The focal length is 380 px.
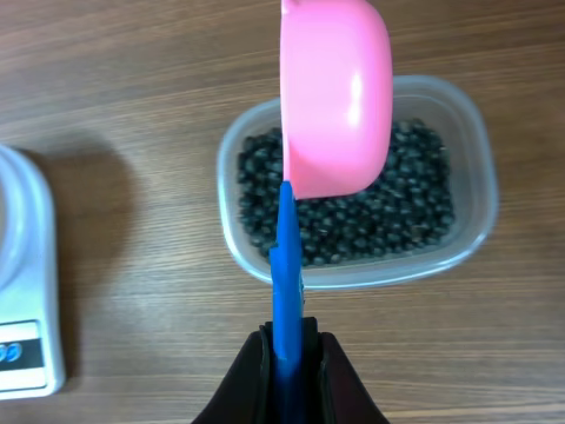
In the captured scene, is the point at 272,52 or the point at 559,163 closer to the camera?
the point at 559,163

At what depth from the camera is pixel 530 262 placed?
0.27 metres

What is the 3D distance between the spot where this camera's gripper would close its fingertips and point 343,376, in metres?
0.03

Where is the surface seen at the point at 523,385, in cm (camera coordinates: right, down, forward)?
(16.7, 12.0, 25.7)

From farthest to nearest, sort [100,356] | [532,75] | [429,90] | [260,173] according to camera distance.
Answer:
[100,356] → [532,75] → [260,173] → [429,90]

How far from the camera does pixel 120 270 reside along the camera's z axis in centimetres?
32.5

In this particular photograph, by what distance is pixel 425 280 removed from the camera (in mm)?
277

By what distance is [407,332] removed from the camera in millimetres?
276

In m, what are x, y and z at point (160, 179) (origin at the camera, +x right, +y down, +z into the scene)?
(-0.103, -0.028, 0.328)

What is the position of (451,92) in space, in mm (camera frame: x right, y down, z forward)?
(97, -68, 214)

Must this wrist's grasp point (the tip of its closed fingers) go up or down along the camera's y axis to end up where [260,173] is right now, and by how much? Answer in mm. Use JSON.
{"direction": "up", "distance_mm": 60}

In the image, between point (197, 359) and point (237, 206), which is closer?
point (237, 206)

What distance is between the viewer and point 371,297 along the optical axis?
0.28m

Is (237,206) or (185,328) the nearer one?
(237,206)

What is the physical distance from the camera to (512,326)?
0.26 meters

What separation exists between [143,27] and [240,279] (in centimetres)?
24.5

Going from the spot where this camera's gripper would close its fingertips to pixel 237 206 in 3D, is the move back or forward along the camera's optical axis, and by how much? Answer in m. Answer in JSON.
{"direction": "forward", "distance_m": 0.145}

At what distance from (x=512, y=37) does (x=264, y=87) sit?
0.20 meters

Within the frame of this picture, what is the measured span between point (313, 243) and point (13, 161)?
26.4 cm

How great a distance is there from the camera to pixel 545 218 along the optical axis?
0.27 meters

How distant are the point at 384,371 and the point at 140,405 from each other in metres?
0.20

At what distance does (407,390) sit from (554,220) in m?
0.16

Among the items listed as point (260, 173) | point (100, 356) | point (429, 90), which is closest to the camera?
point (429, 90)

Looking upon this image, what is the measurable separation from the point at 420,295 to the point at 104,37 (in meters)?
0.36

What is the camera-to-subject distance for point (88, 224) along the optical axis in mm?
336

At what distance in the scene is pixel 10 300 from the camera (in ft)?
1.03

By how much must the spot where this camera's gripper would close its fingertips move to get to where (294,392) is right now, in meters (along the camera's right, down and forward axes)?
(0.000, 0.001, -0.020)
